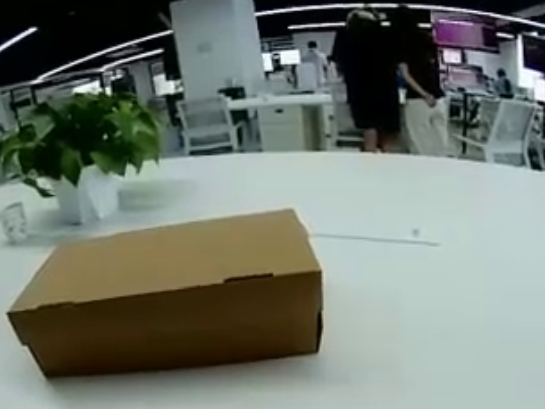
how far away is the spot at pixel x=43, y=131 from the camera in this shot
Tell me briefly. The spot at pixel x=43, y=131 has a depth from the camera of 23.6in.
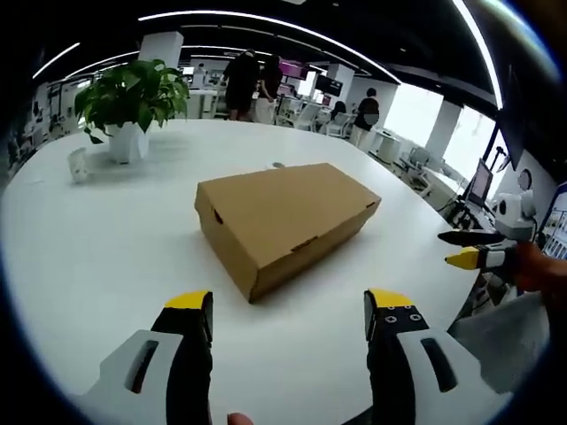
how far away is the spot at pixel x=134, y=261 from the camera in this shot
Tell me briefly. The spot at pixel x=134, y=261 has a depth from the camera of 7.8in.
